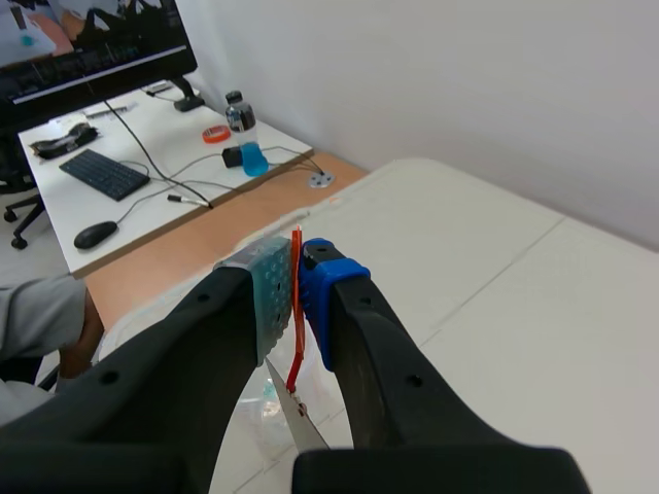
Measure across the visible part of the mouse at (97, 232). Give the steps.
Actual span ≈ 10.2 cm
Edges: (76, 246), (113, 222)
Span in the image = √((113 − 76)² + (246 − 222)²) = 44 px
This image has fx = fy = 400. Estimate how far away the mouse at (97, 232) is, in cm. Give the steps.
Distance = focal length × actual span ÷ span in the image = 400 × 10.2 ÷ 44 = 92.7 cm
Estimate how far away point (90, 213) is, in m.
1.098
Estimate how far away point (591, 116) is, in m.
0.554
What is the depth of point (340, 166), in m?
1.110
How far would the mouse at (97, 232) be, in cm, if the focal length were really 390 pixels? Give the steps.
Distance = focal length × actual span ÷ span in the image = 390 × 10.2 ÷ 44 = 90.4 cm
